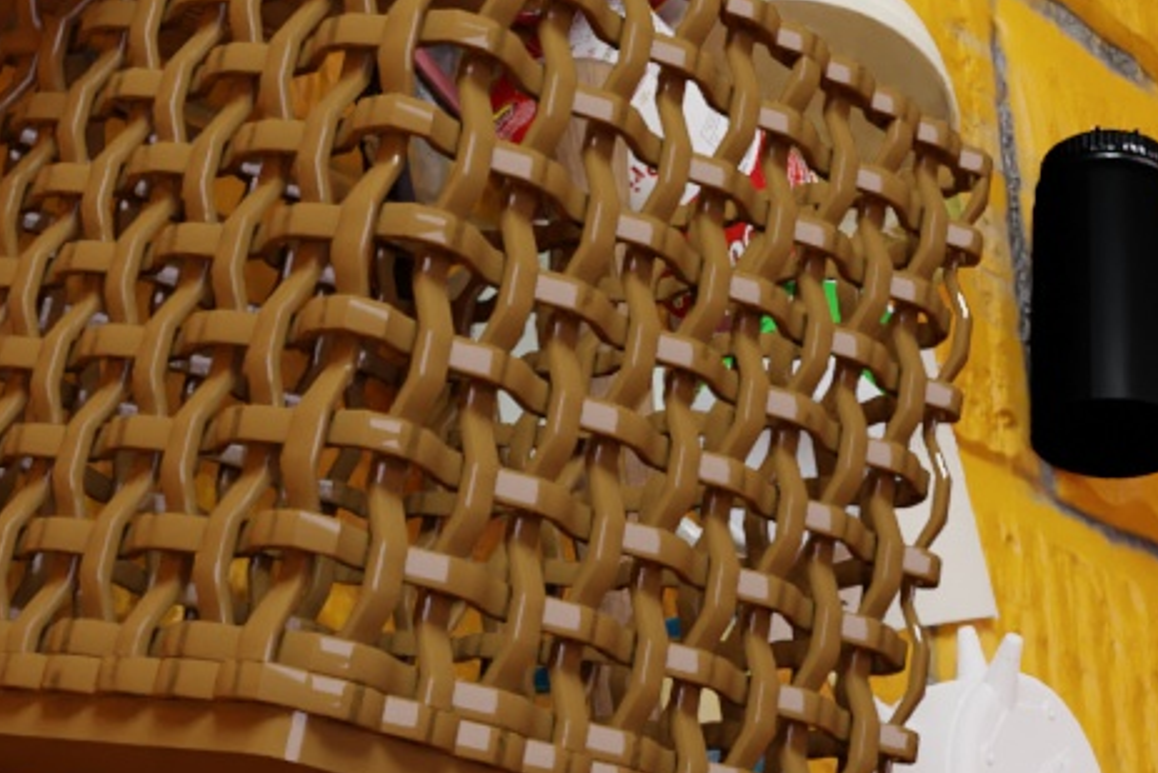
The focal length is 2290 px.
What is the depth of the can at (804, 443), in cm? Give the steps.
Opposite edges: (834, 277), (683, 536)
Physical size across the line of sight ≈ 12.3 cm
Size in the image = √((834 - 683)² + (536 - 277)²) = 300 px
Distance = focal length · physical size / size in the image = 2290 · 12.3 / 300 = 93.9 cm
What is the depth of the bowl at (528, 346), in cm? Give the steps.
Opposite edges: (539, 251), (636, 489)
Physical size across the line of sight ≈ 9.8 cm
Size in the image = √((636 - 539)² + (489 - 251)²) = 257 px
Distance = focal length · physical size / size in the image = 2290 · 9.8 / 257 = 87.3 cm
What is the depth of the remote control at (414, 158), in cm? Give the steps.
Opposite edges: (434, 47), (406, 300)
Physical size across the line of sight ≈ 9.3 cm
Size in the image = √((434 - 406)² + (300 - 47)²) = 255 px
Distance = focal length · physical size / size in the image = 2290 · 9.3 / 255 = 83.5 cm
